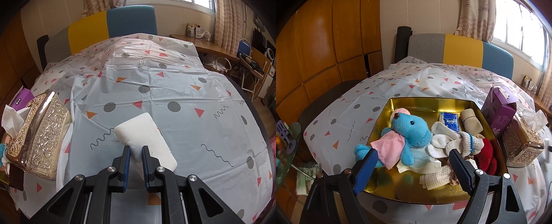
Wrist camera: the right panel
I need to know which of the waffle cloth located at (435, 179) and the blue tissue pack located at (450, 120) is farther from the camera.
Given the waffle cloth located at (435, 179) and the blue tissue pack located at (450, 120), the farther one from the lens is the blue tissue pack.

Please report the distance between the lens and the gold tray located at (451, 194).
The gold tray located at (451, 194) has a depth from the camera of 0.154 metres.

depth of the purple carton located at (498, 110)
The depth at the purple carton located at (498, 110) is 0.197 metres.

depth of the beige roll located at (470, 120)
The beige roll located at (470, 120) sits 0.265 metres from the camera.

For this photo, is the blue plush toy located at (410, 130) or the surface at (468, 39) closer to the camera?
Weighing the blue plush toy located at (410, 130) against the surface at (468, 39) for camera distance, the nearer is the blue plush toy located at (410, 130).

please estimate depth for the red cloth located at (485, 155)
The camera sees the red cloth located at (485, 155) at a depth of 0.177 metres.

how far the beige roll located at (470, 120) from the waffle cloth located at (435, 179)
distance from the beige roll located at (470, 120) to the waffle cloth located at (435, 179) is roughly 0.186 metres

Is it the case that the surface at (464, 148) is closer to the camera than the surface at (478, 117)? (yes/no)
yes

